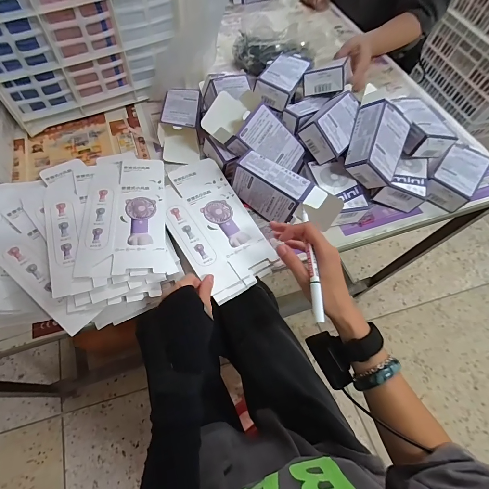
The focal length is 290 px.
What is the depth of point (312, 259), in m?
0.361
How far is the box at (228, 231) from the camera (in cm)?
49.8
